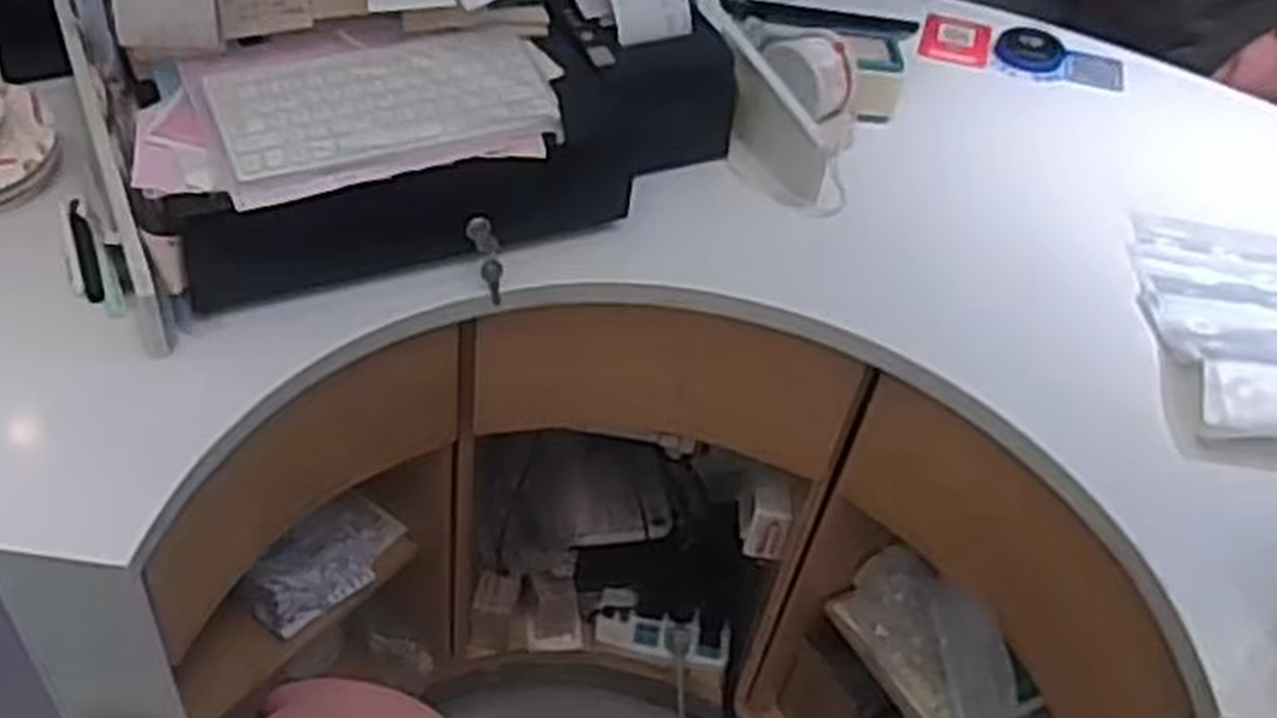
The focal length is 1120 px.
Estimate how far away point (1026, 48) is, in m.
1.34
